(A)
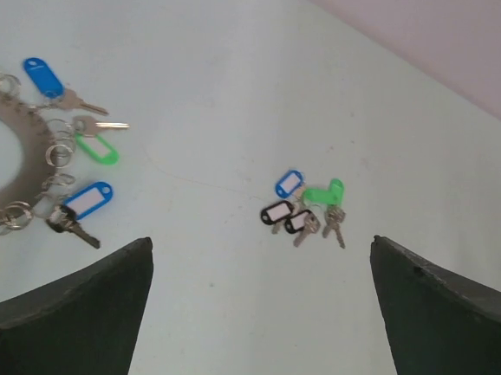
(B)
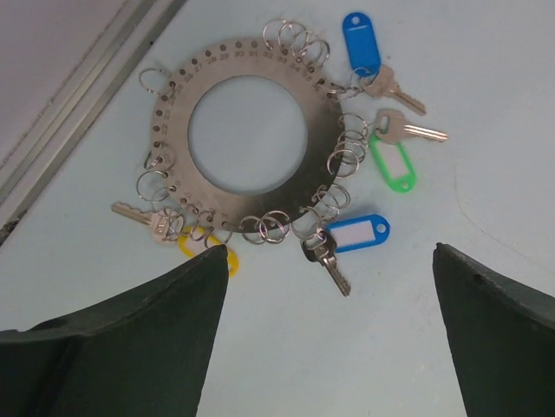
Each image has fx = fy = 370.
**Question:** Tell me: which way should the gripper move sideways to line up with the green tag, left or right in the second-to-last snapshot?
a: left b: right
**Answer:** a

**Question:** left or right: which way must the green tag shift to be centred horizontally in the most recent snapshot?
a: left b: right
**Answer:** a

